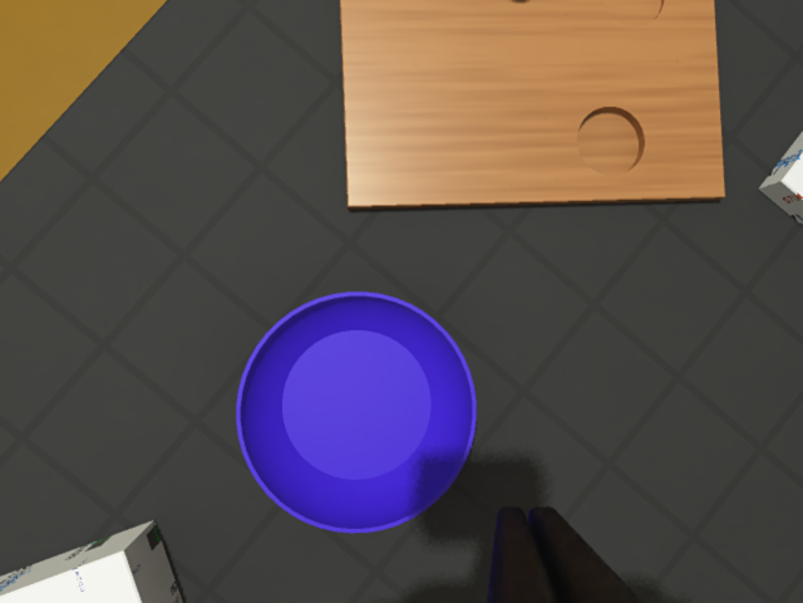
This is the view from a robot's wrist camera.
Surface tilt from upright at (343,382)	90 degrees
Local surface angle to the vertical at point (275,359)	37 degrees
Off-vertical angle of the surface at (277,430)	45 degrees
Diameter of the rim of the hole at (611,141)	3.3 cm
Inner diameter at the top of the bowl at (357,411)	9.8 cm
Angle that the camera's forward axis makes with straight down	5 degrees
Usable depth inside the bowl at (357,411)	2.6 cm
